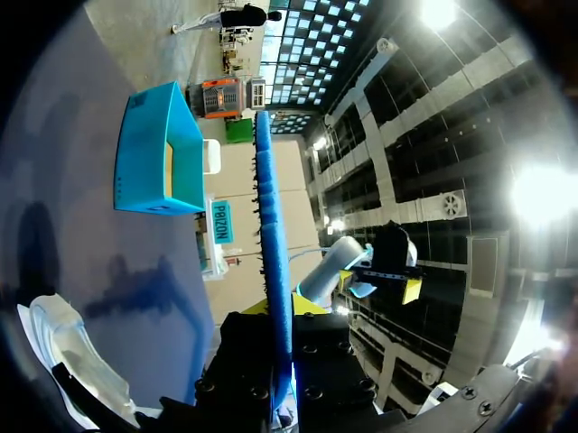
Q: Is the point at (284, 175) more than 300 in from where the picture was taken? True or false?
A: False
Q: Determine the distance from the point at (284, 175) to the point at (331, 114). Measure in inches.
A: 220.4
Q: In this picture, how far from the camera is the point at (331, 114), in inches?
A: 256.3
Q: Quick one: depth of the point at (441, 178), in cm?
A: 311.8
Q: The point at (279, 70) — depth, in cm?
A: 534.9
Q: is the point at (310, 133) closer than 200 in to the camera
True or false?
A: False
